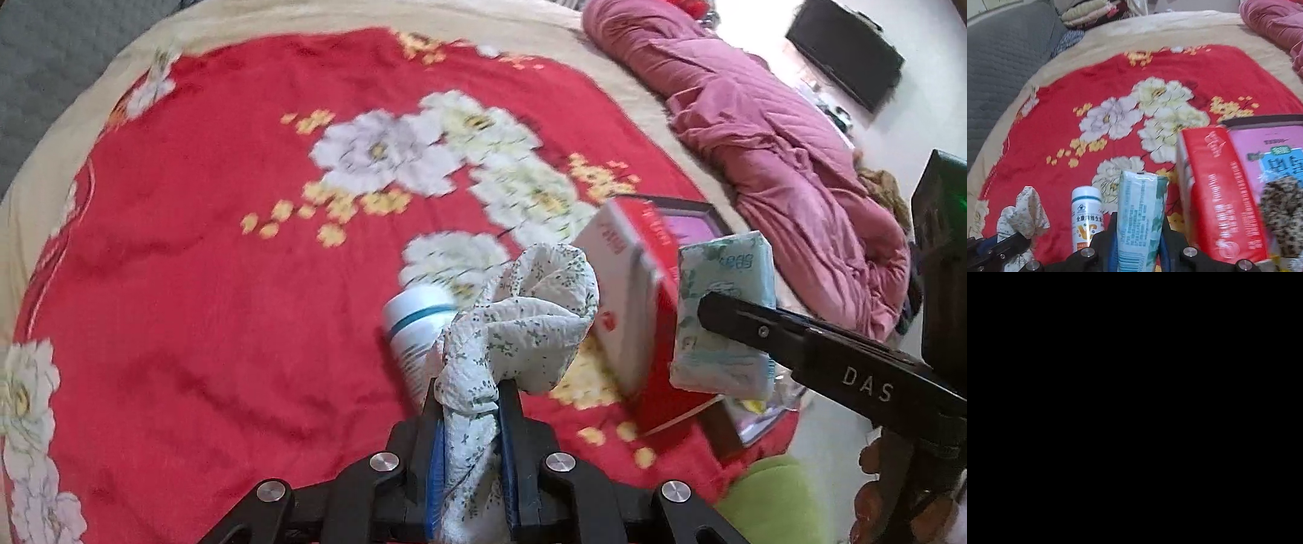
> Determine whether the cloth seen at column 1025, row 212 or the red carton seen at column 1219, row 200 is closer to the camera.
the cloth
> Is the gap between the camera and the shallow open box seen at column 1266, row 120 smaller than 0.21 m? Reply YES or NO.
NO
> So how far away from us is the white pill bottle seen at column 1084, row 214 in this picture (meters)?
0.228 m
